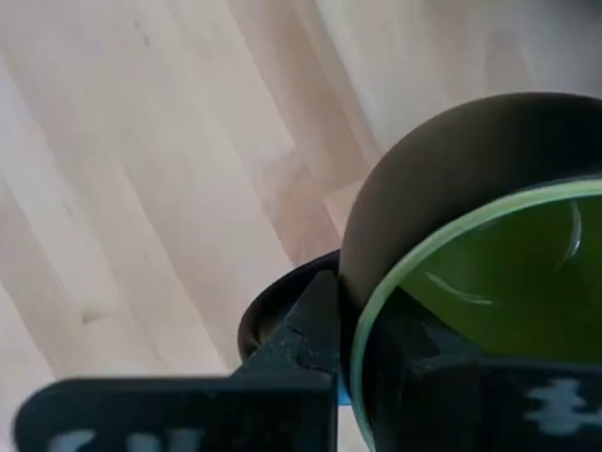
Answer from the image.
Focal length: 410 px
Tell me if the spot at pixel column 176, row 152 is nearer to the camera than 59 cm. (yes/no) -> yes
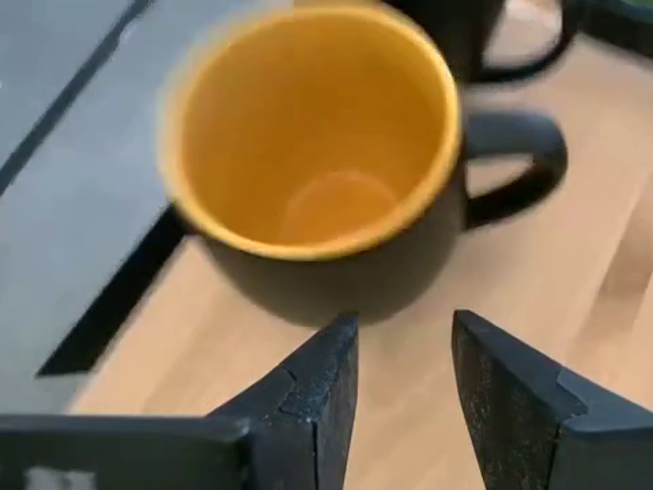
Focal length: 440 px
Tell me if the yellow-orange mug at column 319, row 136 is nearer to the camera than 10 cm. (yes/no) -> no
